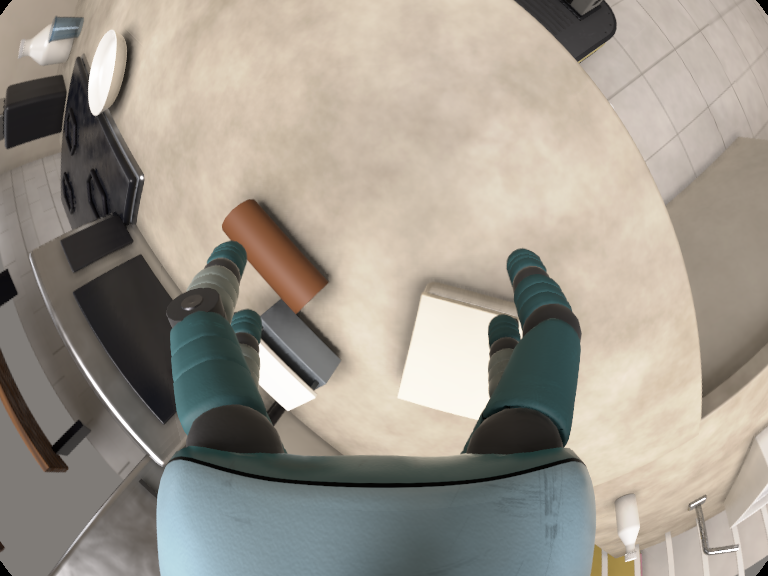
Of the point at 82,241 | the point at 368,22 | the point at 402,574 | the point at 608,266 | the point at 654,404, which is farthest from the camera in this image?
the point at 82,241

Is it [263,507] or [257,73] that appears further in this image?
[257,73]

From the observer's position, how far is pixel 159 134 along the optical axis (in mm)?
330

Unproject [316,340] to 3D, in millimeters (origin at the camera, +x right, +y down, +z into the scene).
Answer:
(-91, 71, 371)

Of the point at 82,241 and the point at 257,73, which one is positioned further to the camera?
the point at 82,241

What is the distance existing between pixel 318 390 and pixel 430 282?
294 millimetres

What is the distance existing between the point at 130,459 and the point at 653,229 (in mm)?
1643

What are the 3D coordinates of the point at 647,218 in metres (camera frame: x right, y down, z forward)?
(0.268, -0.071, 0.194)

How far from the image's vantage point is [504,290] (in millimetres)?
283

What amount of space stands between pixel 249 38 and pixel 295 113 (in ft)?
0.460

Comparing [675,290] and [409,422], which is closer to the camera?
[675,290]

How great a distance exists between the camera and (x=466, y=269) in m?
0.287

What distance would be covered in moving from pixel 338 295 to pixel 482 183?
21.5 centimetres

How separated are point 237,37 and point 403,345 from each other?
1.535 ft

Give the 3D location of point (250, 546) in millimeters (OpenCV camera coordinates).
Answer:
(-15, 29, 20)

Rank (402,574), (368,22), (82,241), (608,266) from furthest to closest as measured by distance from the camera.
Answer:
(82,241) → (608,266) → (368,22) → (402,574)

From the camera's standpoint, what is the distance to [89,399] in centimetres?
67.8

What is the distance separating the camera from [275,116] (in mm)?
270

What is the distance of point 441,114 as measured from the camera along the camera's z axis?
225mm

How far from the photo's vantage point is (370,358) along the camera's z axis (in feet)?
1.267

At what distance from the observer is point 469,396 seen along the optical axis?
31.3 cm

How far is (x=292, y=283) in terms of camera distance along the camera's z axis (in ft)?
0.988

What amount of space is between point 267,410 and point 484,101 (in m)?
0.573
